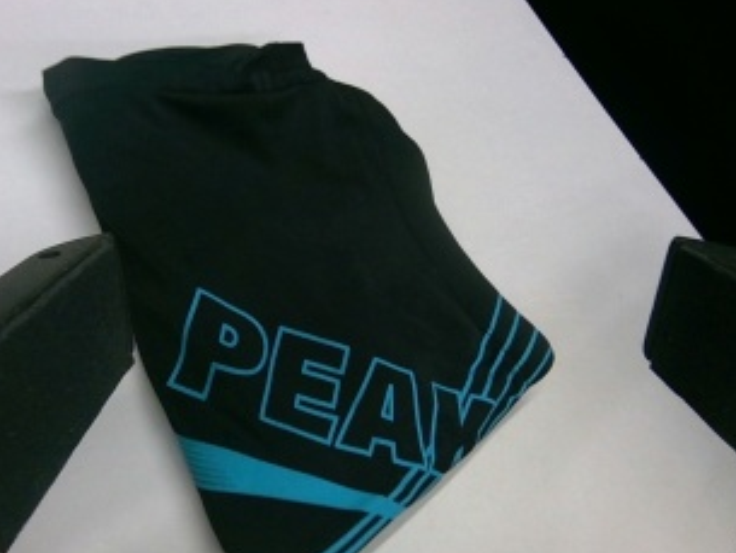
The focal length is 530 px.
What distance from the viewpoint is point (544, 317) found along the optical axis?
319 millimetres

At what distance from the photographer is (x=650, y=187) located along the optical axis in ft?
1.56

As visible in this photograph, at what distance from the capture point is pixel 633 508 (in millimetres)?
280

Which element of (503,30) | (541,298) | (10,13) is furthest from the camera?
(503,30)

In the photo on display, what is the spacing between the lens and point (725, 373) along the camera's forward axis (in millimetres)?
78

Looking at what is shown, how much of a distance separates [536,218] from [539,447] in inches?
6.42

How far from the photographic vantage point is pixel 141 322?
0.19m

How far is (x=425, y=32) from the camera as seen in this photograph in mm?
408

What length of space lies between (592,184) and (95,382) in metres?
0.42

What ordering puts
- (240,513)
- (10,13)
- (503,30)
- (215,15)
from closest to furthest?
(240,513), (10,13), (215,15), (503,30)

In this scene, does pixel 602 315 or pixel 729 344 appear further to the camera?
pixel 602 315

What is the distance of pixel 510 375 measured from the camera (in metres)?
0.25

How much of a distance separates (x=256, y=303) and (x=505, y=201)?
21.5 centimetres

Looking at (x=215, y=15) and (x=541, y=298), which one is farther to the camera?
(x=541, y=298)

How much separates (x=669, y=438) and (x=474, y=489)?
158 mm

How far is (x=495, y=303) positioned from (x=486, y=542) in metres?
0.11

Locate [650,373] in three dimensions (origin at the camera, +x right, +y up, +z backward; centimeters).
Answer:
(18.2, -6.2, -34.3)

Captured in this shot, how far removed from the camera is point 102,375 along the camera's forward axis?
7.7 cm

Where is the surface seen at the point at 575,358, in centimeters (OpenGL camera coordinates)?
(12.3, -4.9, -31.5)

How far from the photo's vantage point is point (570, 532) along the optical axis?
0.25 meters

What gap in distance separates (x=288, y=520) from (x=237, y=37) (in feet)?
0.84

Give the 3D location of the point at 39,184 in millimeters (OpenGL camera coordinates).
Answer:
(-130, 36, -201)
